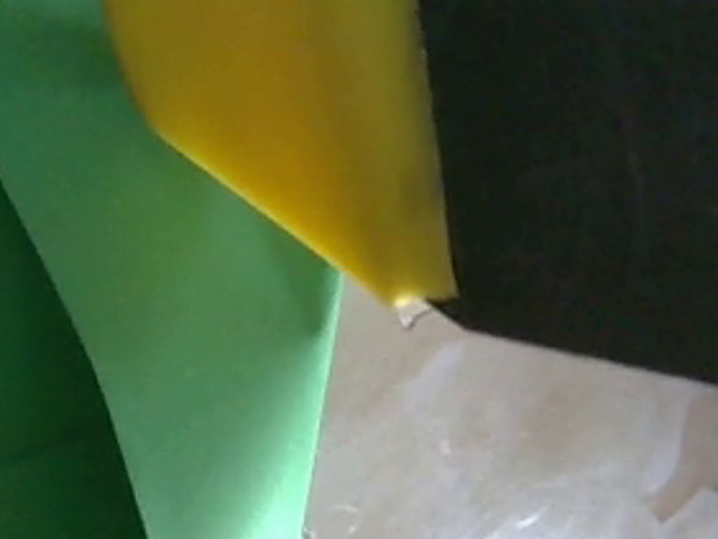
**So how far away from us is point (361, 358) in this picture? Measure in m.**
~0.130 m

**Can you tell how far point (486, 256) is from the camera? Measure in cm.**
~7.0 cm

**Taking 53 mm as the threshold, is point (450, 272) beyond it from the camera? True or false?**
True

